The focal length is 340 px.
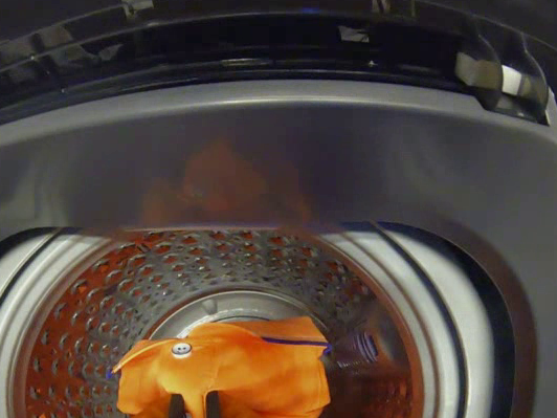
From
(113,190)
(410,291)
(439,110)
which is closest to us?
(439,110)

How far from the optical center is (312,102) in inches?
3.25

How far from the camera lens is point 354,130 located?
0.290 ft

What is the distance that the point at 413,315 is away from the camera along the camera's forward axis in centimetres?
14.0

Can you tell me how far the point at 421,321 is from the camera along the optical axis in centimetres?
13.6

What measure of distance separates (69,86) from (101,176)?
0.038 meters

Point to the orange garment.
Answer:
(239, 372)

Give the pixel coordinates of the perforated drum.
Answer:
[103, 316]

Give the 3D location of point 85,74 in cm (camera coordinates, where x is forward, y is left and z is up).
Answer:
(8.9, 5.6, 5.2)

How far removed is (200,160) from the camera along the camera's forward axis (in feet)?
0.320

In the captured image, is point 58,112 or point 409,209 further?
point 409,209

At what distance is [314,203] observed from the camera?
0.371 feet

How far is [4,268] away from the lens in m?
0.133

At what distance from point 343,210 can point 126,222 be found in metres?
0.079

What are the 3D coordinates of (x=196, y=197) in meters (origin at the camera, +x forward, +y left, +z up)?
(0.110, 0.026, 0.005)

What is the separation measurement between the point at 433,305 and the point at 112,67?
158 mm

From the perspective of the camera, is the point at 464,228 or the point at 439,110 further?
the point at 464,228

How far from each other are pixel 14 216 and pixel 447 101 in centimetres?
15.9

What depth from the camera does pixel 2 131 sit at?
0.276 ft
